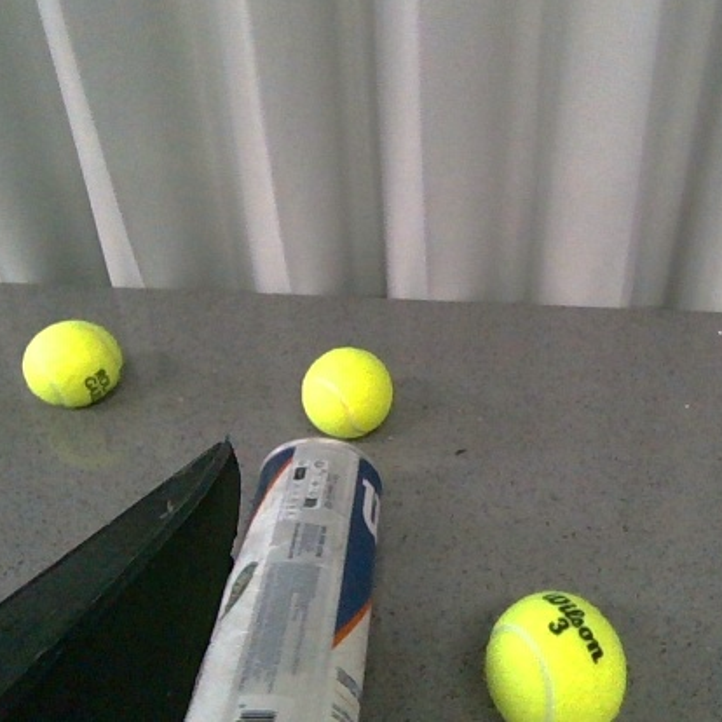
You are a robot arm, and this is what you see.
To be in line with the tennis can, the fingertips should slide 0.080 metres to the left.
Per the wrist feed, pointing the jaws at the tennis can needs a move down.
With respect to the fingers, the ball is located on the right.
